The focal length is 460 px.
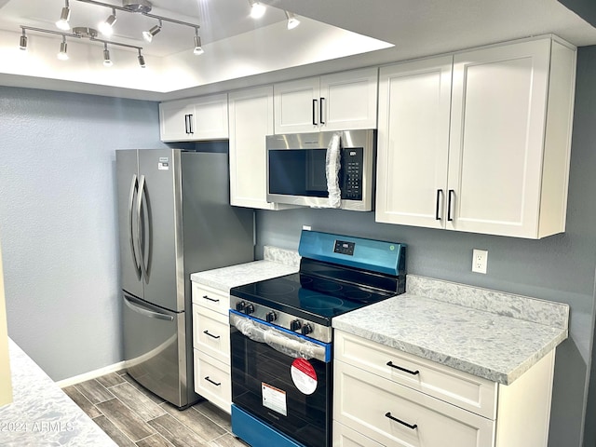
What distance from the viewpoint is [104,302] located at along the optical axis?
360cm

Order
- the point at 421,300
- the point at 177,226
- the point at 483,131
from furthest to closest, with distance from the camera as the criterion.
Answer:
the point at 177,226 > the point at 421,300 > the point at 483,131

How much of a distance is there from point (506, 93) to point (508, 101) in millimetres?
33

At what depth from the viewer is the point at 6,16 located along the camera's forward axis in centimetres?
243

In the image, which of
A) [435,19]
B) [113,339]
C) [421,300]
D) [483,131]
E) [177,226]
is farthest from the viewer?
[113,339]

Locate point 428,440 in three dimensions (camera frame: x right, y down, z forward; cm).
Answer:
(53, 89, 188)

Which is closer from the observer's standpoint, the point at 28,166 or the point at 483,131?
the point at 483,131

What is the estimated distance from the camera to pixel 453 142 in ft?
6.77

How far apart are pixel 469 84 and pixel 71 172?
2.75m

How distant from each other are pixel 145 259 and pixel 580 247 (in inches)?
103

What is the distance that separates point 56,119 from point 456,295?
2879mm

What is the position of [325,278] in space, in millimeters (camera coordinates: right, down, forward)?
(173, 350, 2908)

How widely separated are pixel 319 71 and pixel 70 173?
2.02 meters

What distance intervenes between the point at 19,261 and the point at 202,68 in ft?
5.96

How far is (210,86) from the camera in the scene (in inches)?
117

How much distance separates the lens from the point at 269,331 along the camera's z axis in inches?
96.7

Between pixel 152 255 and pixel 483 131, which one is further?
pixel 152 255

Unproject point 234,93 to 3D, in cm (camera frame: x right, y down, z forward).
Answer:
(-43, -87, 308)

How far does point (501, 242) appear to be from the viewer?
2.23 metres

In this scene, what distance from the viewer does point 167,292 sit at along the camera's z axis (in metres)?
3.11

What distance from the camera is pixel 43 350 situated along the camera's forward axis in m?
3.32

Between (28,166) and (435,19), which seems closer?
(435,19)

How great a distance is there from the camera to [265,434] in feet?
8.39
